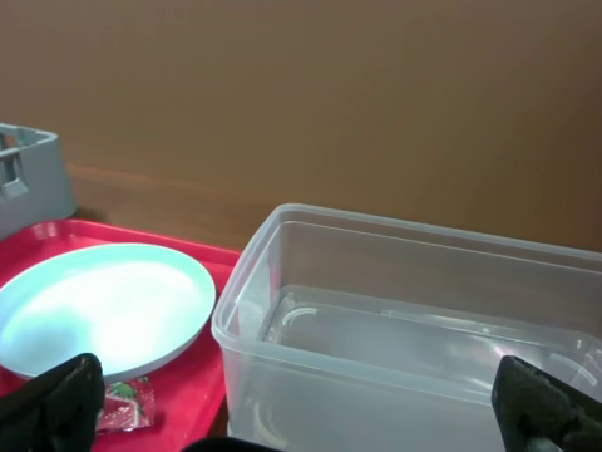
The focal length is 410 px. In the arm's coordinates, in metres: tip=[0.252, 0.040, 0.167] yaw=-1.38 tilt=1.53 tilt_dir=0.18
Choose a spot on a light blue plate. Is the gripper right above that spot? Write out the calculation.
Light blue plate: pixel (114, 300)
Going straight down, the gripper lands: below the image
Gap right in the image ≈ -0.154 m
Gap up in the image ≈ 0.235 m
Image right, in the arm's axes = (cos(yaw), sin(yaw)) = (cos(-1.38), sin(-1.38)) = (0.190, -0.982)
Image up, in the arm's axes = (-sin(yaw), cos(yaw)) = (0.982, 0.190)
Move = gap right × image right + gap up × image up = -0.154 × (0.190, -0.982) + 0.235 × (0.982, 0.190) = (0.202, 0.196) m
New position = tip + move = (0.252, 0.040) + (0.202, 0.196) = (0.454, 0.236) m
Length of the move = √(0.202² + 0.196²) = 0.281 m
Lined up (within 0.02 m)? 0.281 ≥ 0.02, so no
